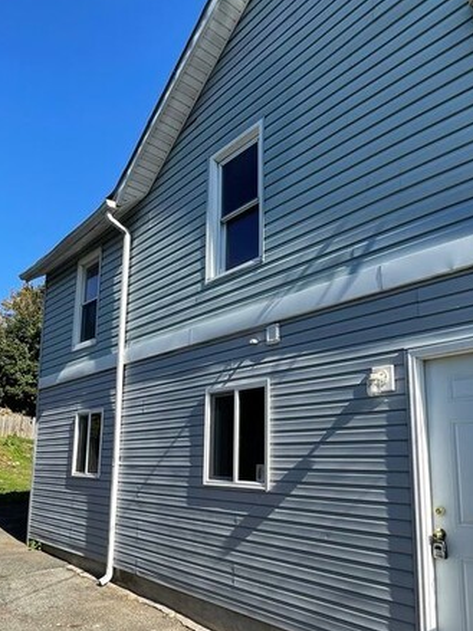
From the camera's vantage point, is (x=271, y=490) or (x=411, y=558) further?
(x=271, y=490)

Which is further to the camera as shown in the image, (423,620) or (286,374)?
(286,374)

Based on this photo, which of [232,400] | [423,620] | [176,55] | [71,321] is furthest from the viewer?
[71,321]

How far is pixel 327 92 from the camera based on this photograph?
17.0ft

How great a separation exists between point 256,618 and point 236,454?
64.9 inches

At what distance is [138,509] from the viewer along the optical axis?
271 inches

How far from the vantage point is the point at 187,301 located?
6758 millimetres

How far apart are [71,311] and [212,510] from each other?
5927mm

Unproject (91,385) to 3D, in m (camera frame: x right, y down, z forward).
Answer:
(-2.53, 1.31, 8.91)

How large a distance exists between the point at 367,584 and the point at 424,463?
1125mm

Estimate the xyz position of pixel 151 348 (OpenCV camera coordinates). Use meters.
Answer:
(-1.17, 0.52, 7.17)

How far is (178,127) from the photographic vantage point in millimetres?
7751

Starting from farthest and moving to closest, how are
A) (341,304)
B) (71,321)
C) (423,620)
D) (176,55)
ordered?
(71,321)
(176,55)
(341,304)
(423,620)

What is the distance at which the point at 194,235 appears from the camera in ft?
22.7

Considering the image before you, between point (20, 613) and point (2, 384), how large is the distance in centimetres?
2507

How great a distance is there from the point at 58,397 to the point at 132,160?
4.88 m

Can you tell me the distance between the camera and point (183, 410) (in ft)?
20.9

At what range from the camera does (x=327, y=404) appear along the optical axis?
439cm

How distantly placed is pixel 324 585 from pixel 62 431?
6.87 metres

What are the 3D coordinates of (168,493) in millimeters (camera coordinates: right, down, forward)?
(-861, 2349, 6336)

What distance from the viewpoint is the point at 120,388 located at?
25.5 feet

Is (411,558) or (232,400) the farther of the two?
(232,400)

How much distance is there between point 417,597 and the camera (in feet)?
10.8
